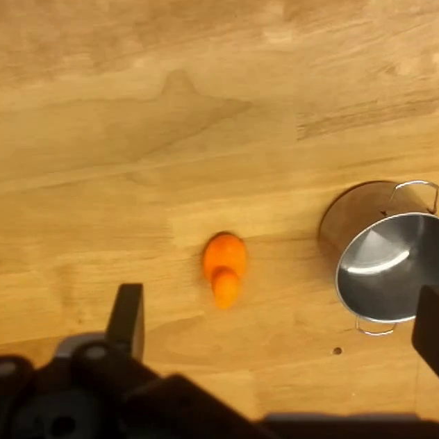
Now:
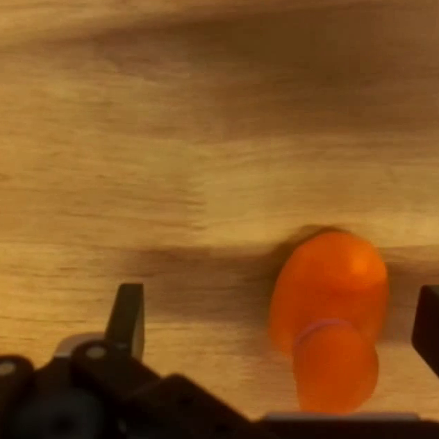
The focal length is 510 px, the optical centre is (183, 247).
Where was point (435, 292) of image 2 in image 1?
on the gripper
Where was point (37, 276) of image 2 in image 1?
[107, 264]
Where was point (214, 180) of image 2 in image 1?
[179, 220]
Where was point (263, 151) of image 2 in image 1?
[197, 208]
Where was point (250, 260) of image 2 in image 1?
[197, 248]
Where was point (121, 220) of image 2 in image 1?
[142, 238]
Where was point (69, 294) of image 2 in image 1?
[121, 271]
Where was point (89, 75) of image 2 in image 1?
[126, 186]
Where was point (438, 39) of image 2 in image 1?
[254, 166]
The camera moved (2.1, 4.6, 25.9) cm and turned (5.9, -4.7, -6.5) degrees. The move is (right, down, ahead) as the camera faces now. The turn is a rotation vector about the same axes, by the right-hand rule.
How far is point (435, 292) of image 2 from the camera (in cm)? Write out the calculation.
Match in image 1: it moves with the camera, so can't triangulate
Depth by eye: about 14.9 cm
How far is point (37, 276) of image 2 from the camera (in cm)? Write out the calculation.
Match in image 1: (107, 264)
Lens distortion: small
Corrected for the turn = (107, 264) rotated by (-5.9, 4.7, 6.5) degrees = (144, 310)
Disparity in x = 144 - 37 = 107 px
Pixels from centre = 144 - 183 = -39 px
Depth = (focal length * move right - pixels from centre * move ahead) / disparity = (510 * 2.1 - (-39) * 25.9) / 107 = (1071 - (-1010.1)) / 107 = 2081.1 / 107 = 19.4 cm
